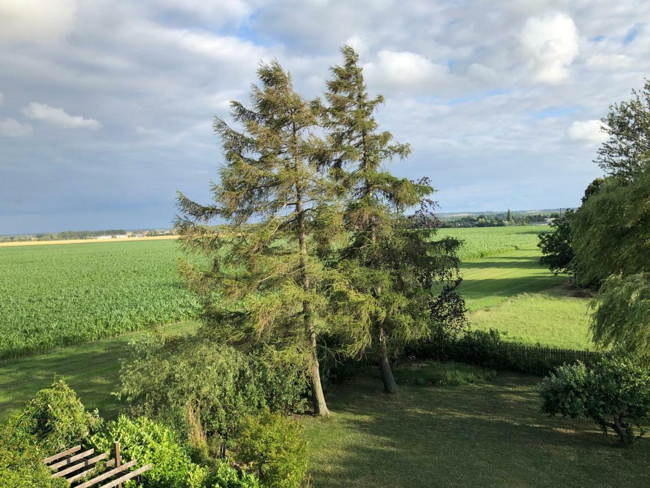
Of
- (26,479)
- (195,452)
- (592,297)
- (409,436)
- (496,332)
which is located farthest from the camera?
(592,297)

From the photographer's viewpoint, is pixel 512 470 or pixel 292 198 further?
pixel 292 198

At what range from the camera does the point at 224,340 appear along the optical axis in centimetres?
1279

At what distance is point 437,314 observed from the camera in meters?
17.6

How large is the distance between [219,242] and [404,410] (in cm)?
889

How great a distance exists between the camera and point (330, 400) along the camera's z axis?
53.4 feet

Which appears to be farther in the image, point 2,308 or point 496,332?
point 2,308

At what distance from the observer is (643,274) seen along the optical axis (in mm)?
12562

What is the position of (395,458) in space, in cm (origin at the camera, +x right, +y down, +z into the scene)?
(191, 580, 1135)

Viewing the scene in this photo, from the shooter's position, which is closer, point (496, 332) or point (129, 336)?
point (496, 332)

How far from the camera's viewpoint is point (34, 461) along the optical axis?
6.85 metres

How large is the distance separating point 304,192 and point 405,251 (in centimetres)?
477

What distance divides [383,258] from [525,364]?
877 centimetres

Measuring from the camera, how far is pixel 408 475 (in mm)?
10430

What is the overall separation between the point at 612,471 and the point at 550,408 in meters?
2.15

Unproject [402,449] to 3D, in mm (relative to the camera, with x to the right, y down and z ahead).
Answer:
(2214, 5841, 11945)

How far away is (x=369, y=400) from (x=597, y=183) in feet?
136

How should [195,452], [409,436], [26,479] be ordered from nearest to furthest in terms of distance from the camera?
[26,479], [195,452], [409,436]

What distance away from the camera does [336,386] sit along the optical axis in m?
17.2

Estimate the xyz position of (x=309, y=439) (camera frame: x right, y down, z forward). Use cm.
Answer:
(-47, 591, 1269)

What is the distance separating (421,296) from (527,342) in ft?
36.0

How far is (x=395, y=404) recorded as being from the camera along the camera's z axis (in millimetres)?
15633

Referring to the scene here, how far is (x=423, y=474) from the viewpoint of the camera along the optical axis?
10.5 metres
